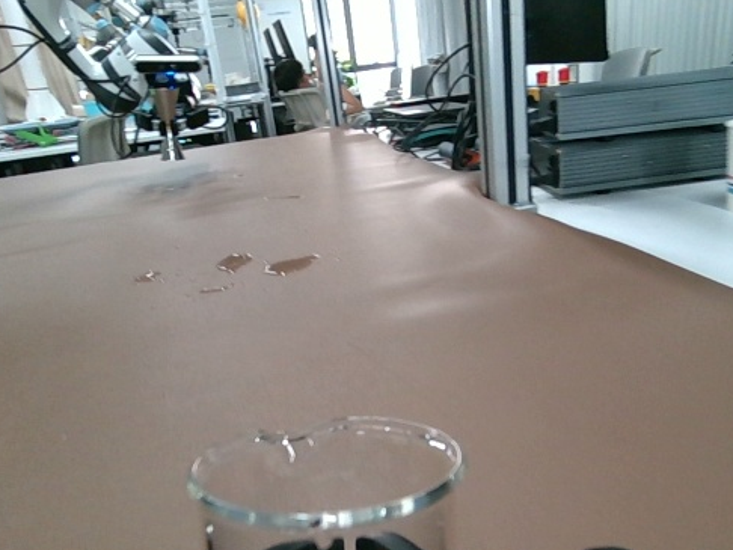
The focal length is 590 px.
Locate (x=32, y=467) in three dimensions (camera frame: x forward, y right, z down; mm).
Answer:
(289, -165, 96)

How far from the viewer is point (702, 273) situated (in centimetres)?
43.1

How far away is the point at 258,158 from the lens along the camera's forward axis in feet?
4.236

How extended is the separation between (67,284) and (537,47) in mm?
830

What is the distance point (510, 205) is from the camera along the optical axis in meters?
0.618

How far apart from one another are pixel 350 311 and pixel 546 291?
5.56 inches

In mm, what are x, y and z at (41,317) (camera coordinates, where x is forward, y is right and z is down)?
(499, -273, 36)

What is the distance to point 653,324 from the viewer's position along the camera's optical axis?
0.342 metres

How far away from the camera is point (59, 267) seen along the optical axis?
0.646 meters

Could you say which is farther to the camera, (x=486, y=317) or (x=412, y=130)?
(x=412, y=130)

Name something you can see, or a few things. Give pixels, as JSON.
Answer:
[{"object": "clear glass cup", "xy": [326, 510]}]

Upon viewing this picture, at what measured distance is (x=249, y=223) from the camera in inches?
28.57

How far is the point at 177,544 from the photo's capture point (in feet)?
0.738

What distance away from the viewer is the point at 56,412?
13.37 inches

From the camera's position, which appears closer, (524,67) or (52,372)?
(52,372)

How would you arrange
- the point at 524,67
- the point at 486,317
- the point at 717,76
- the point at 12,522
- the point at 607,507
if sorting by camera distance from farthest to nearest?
the point at 717,76 → the point at 524,67 → the point at 486,317 → the point at 12,522 → the point at 607,507

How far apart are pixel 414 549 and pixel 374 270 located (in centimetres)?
39.7

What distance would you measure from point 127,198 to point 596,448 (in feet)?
3.117
